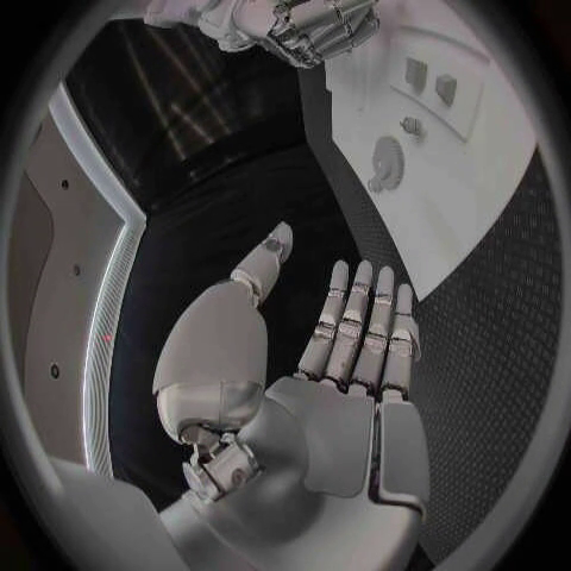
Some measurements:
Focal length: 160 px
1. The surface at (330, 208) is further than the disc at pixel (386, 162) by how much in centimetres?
87.0
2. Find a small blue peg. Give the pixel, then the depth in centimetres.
small blue peg not visible
